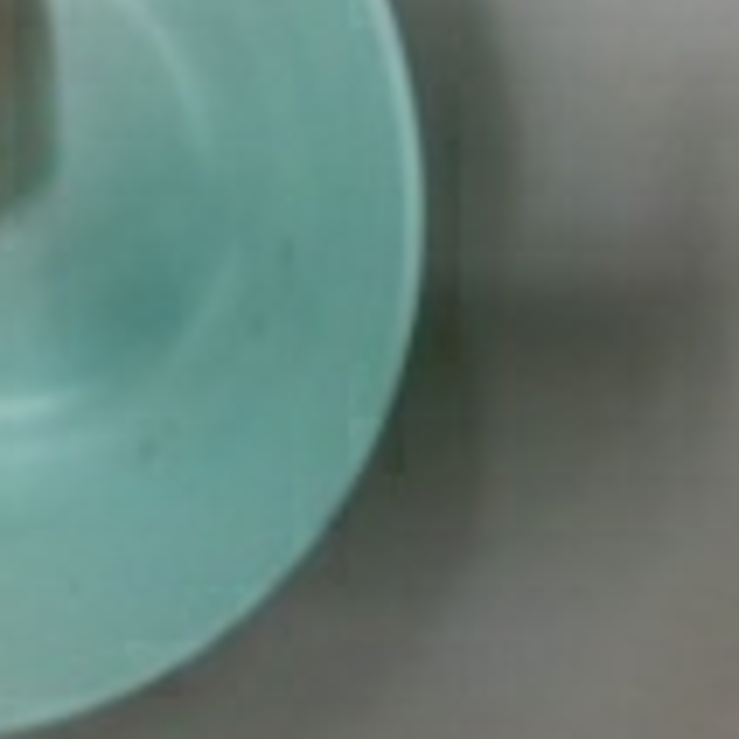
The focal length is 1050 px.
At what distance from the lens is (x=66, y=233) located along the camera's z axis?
6.41 inches

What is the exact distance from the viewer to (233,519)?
0.464 ft

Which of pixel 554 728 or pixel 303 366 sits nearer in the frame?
pixel 303 366

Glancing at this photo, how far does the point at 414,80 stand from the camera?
161 mm

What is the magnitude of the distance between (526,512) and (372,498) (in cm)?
2.7

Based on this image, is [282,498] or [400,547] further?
[400,547]

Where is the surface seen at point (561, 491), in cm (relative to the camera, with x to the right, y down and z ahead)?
(3.3, 2.1, 17.9)

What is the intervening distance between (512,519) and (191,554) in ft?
0.20

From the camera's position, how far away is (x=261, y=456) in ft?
0.48

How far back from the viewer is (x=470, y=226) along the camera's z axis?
0.545 feet

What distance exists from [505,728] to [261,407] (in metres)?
0.08

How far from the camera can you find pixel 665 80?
16.1 cm

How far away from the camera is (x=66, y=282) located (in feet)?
0.54

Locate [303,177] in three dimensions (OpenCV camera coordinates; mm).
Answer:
(-9, -26, 146)

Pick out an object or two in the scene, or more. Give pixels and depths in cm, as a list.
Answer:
- light teal round bowl (170,359): 16.4 cm

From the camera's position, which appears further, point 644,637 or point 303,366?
point 644,637

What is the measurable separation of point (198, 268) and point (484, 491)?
6.0cm

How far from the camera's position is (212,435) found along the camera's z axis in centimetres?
15.6
